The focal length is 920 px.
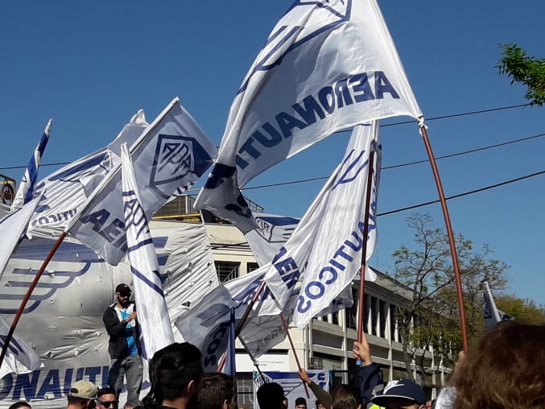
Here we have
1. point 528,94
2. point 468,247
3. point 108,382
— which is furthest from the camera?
point 468,247

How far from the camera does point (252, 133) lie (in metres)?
7.32

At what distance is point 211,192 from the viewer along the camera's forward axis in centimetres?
740

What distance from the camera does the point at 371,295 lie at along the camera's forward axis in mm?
54362

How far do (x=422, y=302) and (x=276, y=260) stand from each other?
40.4 m

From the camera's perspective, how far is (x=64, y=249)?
1152cm

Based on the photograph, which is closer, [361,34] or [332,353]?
[361,34]

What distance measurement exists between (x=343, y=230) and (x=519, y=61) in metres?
7.36

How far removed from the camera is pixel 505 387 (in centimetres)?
203

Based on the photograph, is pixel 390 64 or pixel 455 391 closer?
pixel 455 391

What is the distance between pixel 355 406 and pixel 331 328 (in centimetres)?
4347

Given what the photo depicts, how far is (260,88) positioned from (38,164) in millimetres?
3171

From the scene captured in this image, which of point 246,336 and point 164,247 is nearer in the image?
point 246,336

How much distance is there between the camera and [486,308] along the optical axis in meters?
8.05

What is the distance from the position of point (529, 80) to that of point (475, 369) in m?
12.7

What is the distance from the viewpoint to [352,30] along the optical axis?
7.44m

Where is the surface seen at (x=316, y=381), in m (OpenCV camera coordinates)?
(1.13, 4.52, 23.51)

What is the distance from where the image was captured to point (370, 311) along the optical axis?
55390 millimetres

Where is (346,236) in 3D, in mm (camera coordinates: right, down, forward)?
(647, 279, 8105)

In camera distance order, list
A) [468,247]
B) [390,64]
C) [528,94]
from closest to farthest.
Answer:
[390,64] < [528,94] < [468,247]

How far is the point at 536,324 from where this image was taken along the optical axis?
222 cm

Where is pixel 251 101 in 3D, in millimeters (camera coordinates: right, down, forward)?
(-164, -806, 7213)

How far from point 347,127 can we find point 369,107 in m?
0.24
